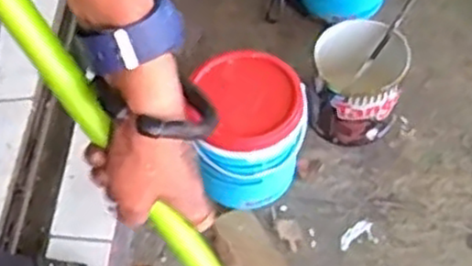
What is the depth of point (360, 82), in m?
1.131
